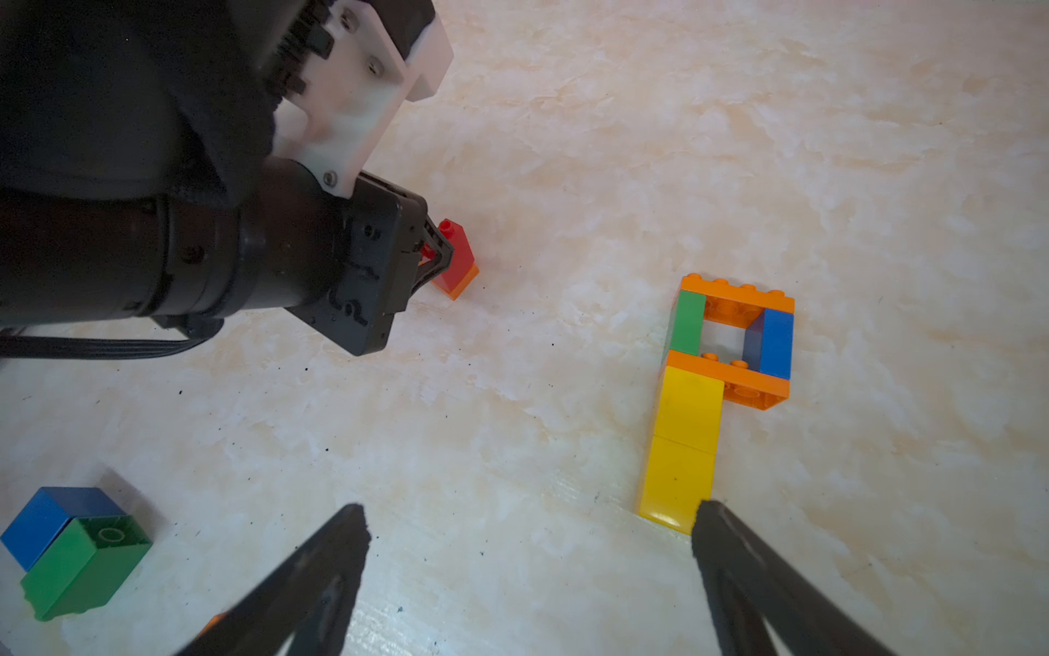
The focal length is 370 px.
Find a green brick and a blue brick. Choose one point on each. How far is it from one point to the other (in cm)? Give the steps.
Green brick: at (686, 315), depth ≈ 22.7 cm
Blue brick: at (770, 333), depth ≈ 21.3 cm
Difference in the image plane ≈ 4.4 cm
Depth difference = 22.7 - 21.3 = 1.4 cm
Distance = sqrt(difference in the image plane^2 + depth difference^2) = sqrt(4.4^2 + 1.4^2) = 4.6 cm
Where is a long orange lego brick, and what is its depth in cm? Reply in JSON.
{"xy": [759, 390], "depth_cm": 20.2}
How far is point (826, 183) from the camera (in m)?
0.28
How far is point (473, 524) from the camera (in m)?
0.23
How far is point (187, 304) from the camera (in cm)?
10.8
